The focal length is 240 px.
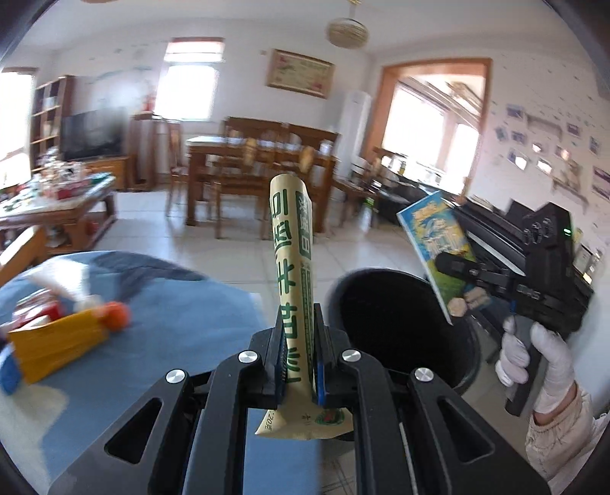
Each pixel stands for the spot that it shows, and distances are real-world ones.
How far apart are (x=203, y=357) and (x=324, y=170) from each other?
2.12m

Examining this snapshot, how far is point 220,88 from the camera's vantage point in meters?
2.87

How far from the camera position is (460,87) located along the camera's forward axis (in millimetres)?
2439

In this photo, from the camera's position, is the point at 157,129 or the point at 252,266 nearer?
the point at 252,266

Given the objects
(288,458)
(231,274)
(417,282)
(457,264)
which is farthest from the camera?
(231,274)

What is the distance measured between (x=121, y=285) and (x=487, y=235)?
2.08 metres

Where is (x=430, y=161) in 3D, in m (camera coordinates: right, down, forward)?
(2.771, -2.009, 4.196)

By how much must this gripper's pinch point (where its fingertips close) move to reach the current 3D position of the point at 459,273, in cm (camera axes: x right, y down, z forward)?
(15.4, -1.8, 5.9)

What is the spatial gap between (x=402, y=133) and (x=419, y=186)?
1.36 m

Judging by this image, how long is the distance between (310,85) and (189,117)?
206.1 centimetres

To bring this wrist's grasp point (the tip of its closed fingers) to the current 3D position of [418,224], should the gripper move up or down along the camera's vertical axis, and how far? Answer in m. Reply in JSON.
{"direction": "up", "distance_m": 0.067}

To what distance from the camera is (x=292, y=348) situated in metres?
0.08

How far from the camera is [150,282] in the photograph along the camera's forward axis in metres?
0.30

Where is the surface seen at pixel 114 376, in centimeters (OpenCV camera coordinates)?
(-19.6, 12.7, 16.7)

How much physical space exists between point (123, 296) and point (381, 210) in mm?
3510

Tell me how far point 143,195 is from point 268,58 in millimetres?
2862

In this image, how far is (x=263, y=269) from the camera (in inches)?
71.17

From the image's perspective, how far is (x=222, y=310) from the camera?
0.959ft

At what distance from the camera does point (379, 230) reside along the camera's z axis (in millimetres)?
3118

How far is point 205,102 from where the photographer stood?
9.589 feet

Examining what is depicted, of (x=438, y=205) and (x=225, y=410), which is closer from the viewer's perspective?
(x=225, y=410)

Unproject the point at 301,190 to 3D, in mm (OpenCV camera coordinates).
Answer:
(1, -26, 92)

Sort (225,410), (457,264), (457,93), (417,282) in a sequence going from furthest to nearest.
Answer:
(457,93), (417,282), (457,264), (225,410)

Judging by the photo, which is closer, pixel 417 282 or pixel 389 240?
pixel 417 282

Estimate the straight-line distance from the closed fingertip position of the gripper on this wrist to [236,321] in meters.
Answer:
0.18

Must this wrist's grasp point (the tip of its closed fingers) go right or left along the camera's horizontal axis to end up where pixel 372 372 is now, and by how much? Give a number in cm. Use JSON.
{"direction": "right", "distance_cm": 2.3}

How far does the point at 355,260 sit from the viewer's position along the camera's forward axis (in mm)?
2238
